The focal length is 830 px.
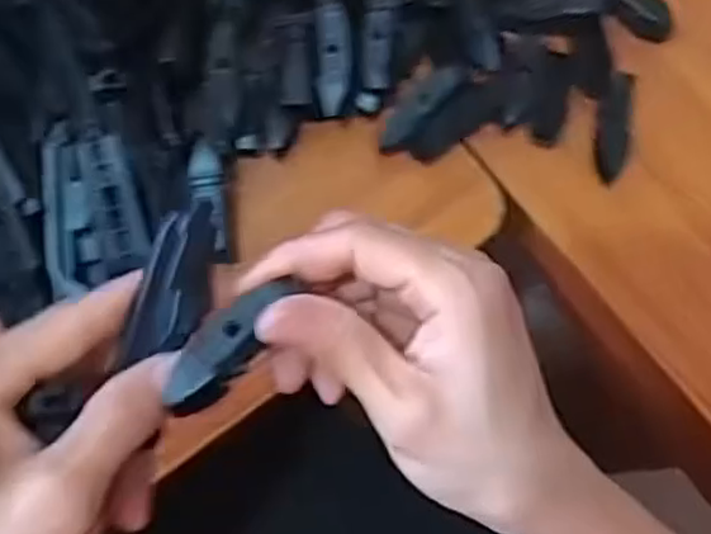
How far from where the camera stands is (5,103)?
0.33m

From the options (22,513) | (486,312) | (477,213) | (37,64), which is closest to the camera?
(22,513)

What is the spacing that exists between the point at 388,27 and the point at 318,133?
5.7 cm

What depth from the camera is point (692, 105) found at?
397 millimetres

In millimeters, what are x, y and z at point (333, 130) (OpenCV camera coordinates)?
(-10, -63, 384)

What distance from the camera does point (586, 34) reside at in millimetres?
401

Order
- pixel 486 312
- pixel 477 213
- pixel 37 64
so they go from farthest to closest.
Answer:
pixel 477 213
pixel 37 64
pixel 486 312

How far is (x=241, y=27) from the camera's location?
1.178 feet

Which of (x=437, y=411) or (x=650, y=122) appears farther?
(x=650, y=122)

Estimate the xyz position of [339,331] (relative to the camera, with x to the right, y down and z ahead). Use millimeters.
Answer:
(-5, 19, 246)

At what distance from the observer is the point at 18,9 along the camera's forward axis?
323 millimetres

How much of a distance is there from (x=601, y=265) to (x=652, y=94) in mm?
87

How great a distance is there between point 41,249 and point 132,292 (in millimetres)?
104

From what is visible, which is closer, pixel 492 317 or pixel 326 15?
pixel 492 317

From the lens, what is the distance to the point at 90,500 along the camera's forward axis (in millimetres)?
214

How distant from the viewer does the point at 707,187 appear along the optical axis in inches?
15.31

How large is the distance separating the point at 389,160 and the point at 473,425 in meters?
0.17

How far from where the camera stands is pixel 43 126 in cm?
33.6

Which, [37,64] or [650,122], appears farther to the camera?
[650,122]

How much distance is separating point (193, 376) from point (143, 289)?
30 mm

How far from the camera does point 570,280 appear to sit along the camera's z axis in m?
0.38

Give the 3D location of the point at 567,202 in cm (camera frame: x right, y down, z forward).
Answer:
(9.7, -3.0, 38.2)

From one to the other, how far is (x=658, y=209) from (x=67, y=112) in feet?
0.86
